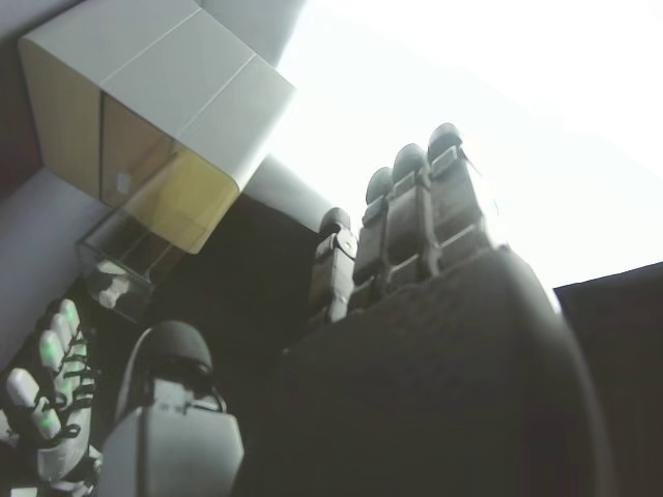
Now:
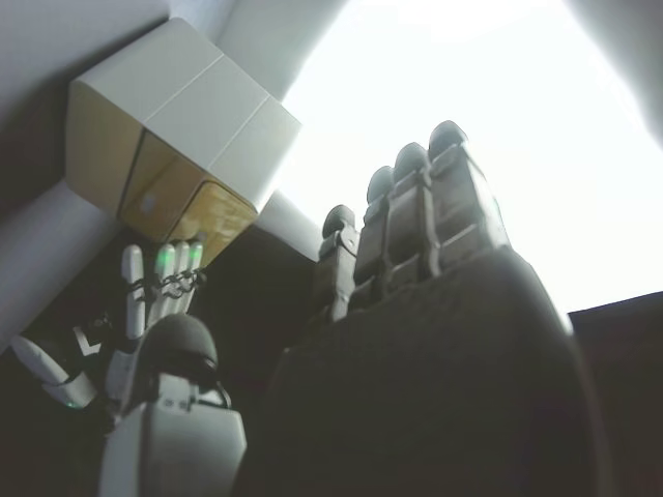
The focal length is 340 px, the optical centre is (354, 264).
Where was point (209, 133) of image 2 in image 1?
[182, 95]
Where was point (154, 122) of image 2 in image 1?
[114, 84]
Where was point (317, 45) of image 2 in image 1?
out of view
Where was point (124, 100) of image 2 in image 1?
[79, 59]
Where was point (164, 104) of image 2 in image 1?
[127, 62]
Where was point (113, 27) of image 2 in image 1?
out of view
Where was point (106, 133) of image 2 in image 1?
[65, 99]
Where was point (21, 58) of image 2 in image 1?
out of view
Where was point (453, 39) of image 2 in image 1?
out of view
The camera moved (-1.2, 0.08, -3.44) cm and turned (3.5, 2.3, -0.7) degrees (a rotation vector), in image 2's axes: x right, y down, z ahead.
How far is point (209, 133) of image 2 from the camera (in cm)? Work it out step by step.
In image 1: (182, 95)
Lens distortion: small
Corrected for the turn = (182, 95) rotated by (-3.5, -2.3, 0.7) degrees = (172, 115)
Shift in x = 172 - 209 = -37 px
Pixels from centre = 172 - 354 = -182 px
Depth = (focal length · move right - pixels from centre · move ahead) / shift = (340 · (-1.2) - (-182) · (-3.44)) / (-37) = (-408 - 626.08) / (-37) = -1034.08 / (-37) = 27.9 cm
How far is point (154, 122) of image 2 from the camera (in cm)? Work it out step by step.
In image 1: (114, 84)
Lens distortion: small
Corrected for the turn = (114, 84) rotated by (-3.5, -2.3, 0.7) degrees = (103, 102)
Shift in x = 103 - 154 = -51 px
Pixels from centre = 103 - 354 = -251 px
Depth = (focal length · move right - pixels from centre · move ahead) / shift = (340 · (-1.2) - (-251) · (-3.44)) / (-51) = (-408 - 863.44) / (-51) = -1271.44 / (-51) = 24.9 cm
